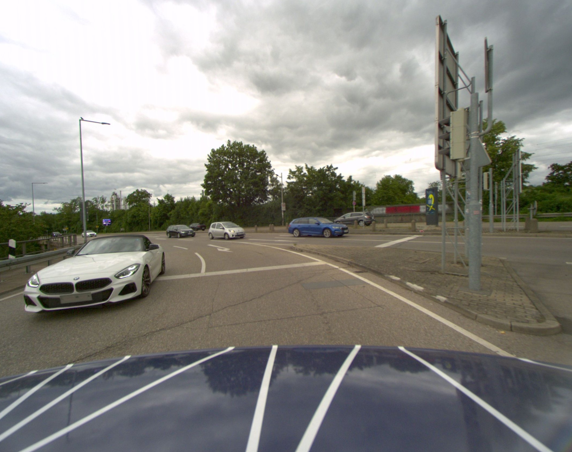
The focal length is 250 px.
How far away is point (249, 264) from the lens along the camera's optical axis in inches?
359

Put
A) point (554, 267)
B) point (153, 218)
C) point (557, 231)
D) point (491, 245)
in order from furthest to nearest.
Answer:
point (153, 218)
point (557, 231)
point (491, 245)
point (554, 267)

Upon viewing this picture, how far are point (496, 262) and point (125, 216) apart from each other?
83002 mm

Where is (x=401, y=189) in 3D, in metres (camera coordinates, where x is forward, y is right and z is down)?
(56.07, 25.58, -8.04)

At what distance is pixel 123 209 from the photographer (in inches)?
2946

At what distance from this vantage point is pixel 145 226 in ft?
226

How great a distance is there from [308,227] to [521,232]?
1133 cm

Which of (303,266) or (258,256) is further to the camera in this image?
(258,256)

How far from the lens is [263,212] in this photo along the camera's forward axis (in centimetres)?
4229

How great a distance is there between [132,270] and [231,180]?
3761cm

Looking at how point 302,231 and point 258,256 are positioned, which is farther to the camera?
point 302,231

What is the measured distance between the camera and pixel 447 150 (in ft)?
15.4

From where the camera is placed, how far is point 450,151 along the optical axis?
4.58m

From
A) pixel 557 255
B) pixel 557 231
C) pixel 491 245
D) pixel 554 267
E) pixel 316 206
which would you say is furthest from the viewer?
pixel 316 206

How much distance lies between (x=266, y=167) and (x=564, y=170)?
41.7 m

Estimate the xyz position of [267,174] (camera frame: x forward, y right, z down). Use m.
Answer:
(42.50, -3.49, -8.95)

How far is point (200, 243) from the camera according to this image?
17934 millimetres

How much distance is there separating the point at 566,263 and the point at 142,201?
3159 inches

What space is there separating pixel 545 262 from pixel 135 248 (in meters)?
11.6

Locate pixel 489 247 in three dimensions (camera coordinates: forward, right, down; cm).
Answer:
(977, 771, 82)

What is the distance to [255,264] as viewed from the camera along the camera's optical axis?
29.5 ft

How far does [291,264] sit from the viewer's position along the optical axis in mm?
8193

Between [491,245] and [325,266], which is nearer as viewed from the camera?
[325,266]
